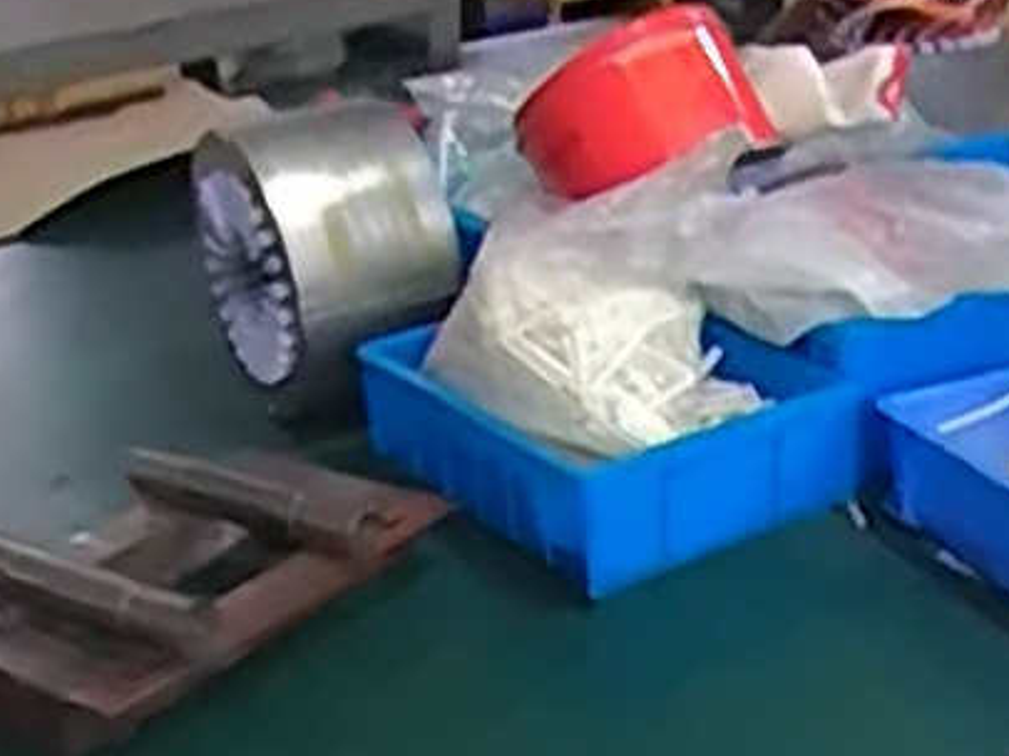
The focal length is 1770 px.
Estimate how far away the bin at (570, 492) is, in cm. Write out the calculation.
Edge pixels: (371, 444), (868, 438)
Physical size ≈ 22.8 cm
Size in pixels = √((868 − 371)² + (444 − 438)²) = 497 px
Depth = focal length × physical size / size in pixels = 1770 × 22.8 / 497 = 81.2 cm
